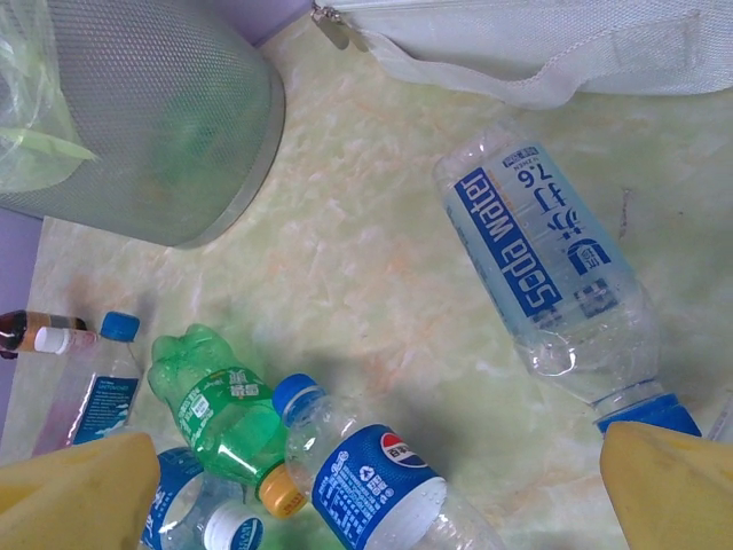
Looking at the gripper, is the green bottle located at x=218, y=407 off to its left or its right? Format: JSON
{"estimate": "left"}
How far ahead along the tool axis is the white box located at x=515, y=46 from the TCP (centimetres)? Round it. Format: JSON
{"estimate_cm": 18}
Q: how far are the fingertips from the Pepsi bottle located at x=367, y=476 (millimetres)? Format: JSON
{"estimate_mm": 130}
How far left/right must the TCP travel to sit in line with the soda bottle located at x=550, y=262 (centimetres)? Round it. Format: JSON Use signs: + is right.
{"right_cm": 7}
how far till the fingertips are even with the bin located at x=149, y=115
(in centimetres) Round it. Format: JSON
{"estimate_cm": 25}
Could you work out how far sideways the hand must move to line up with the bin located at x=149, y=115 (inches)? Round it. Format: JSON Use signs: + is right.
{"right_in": -6}
